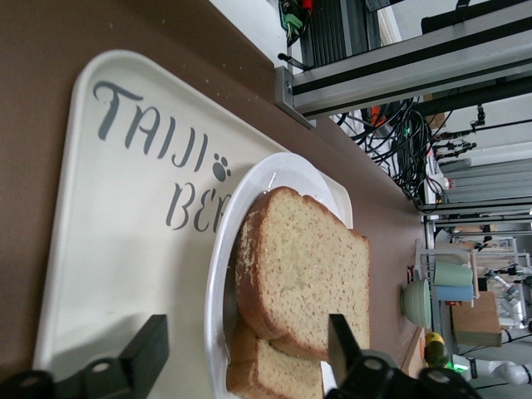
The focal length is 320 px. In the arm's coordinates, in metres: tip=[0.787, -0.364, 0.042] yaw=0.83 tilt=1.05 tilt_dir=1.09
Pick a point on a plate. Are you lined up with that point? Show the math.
Plate: at (288, 169)
Where the gripper would land if lowered vertically: (219, 321)
Error right in the image ≈ 0.074 m
Error up in the image ≈ 0.098 m
Image right, in the arm's axes = (cos(yaw), sin(yaw)) = (cos(0.83), sin(0.83)) = (0.675, 0.738)
Image up, in the arm's axes = (-sin(yaw), cos(yaw)) = (-0.738, 0.675)
Move = error right * image right + error up * image up = 0.074 * (0.675, 0.738) + 0.098 * (-0.738, 0.675) = (-0.022, 0.121) m
Target = tip + move = (0.787, -0.364) + (-0.022, 0.121) = (0.765, -0.243) m
Distance to move = sqrt((-0.022)^2 + 0.121^2) = 0.123 m
Lined up (within 0.02 m)? 0.123 >= 0.02, so no
